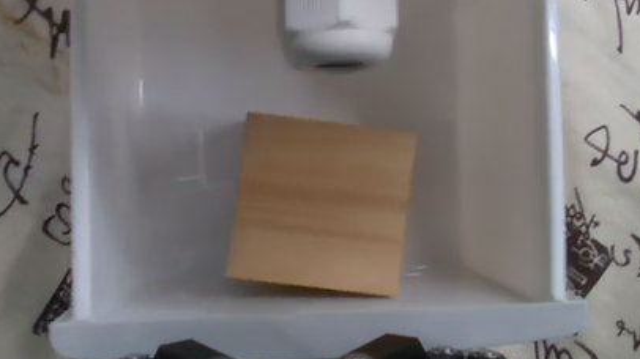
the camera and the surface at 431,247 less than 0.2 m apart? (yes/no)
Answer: no
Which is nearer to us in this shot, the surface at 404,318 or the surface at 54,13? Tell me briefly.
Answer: the surface at 404,318
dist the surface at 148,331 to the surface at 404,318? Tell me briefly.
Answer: 0.071 m
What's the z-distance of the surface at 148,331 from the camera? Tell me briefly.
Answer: Its depth is about 0.198 m.
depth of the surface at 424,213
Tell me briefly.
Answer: The surface at 424,213 sits about 0.316 m away.
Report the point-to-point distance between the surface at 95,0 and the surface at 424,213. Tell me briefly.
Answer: Estimated: 0.165 m.
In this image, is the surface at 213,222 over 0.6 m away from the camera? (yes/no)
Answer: no
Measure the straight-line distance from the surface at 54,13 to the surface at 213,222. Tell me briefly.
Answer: Estimated: 0.115 m.
